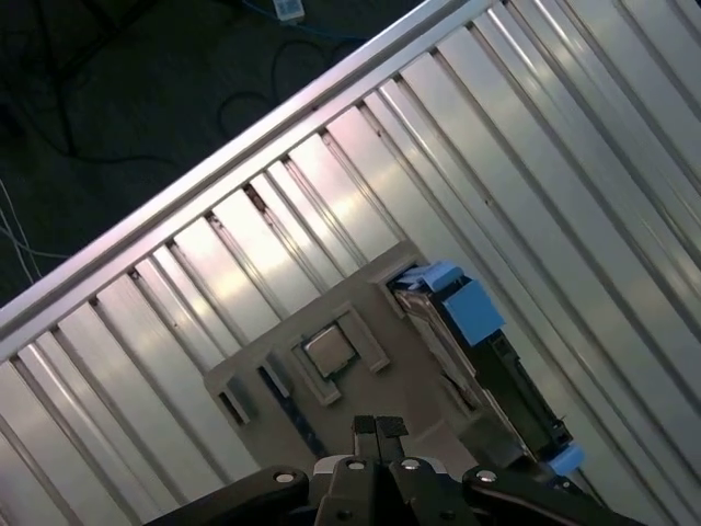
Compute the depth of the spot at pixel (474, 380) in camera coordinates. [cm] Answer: It's roughly 21.8 cm from the lens.
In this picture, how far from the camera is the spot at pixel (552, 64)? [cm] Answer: About 37.7 cm.
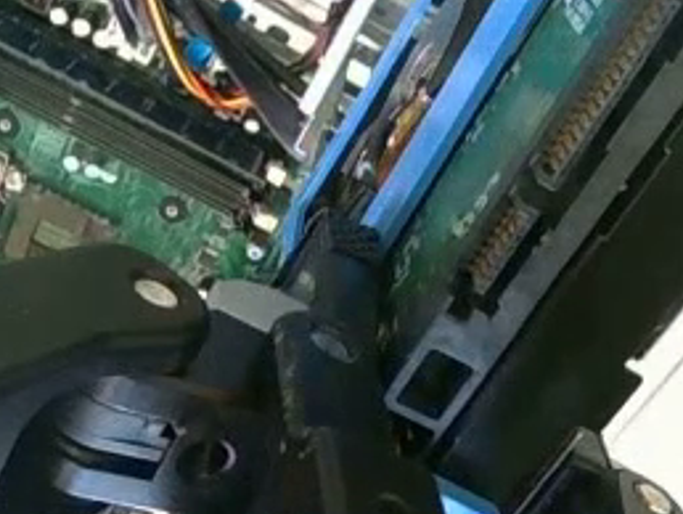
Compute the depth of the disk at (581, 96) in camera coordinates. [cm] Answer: It's roughly 12.0 cm from the lens.
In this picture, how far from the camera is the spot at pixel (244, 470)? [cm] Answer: About 11.2 cm.
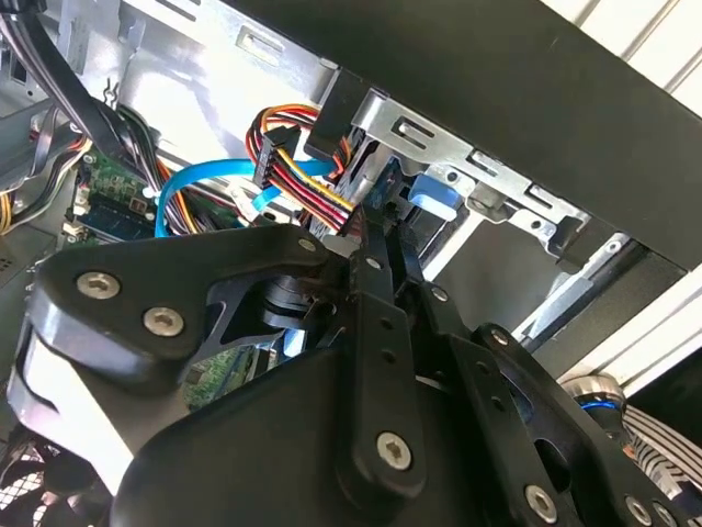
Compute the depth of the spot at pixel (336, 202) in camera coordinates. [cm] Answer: It's roughly 16.1 cm from the lens.
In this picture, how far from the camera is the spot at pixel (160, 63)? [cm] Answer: About 27.3 cm.
